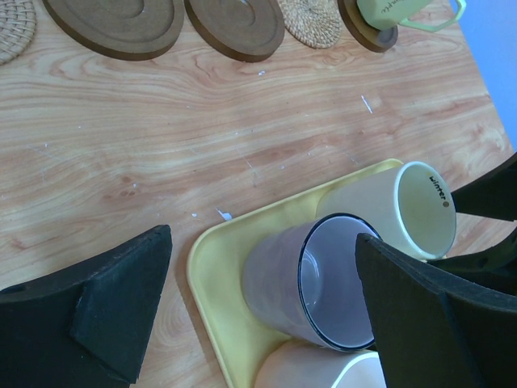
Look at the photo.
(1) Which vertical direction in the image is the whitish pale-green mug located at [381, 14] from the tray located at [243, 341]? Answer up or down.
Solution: Up.
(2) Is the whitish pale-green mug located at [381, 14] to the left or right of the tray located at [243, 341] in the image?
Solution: Right.
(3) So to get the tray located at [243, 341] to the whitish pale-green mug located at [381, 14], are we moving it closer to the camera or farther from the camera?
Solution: Farther.
